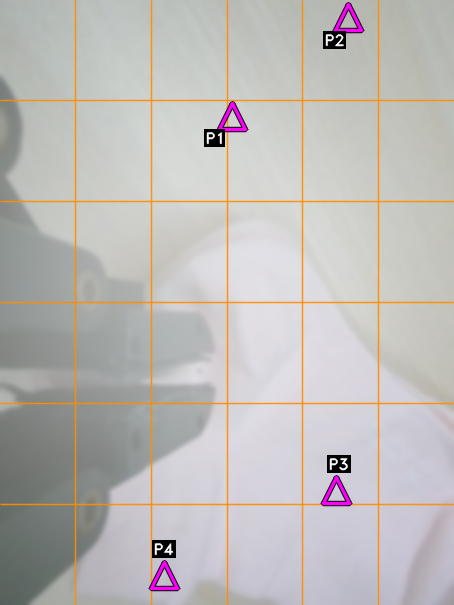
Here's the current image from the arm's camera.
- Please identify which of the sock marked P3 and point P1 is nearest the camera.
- Point P1.
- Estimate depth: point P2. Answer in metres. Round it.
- Roughly 0.12 metres.
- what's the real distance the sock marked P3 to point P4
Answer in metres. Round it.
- Roughly 0.06 metres.
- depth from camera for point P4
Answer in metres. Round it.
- Roughly 0.12 metres.
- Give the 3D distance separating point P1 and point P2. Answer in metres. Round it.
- Roughly 0.04 metres.
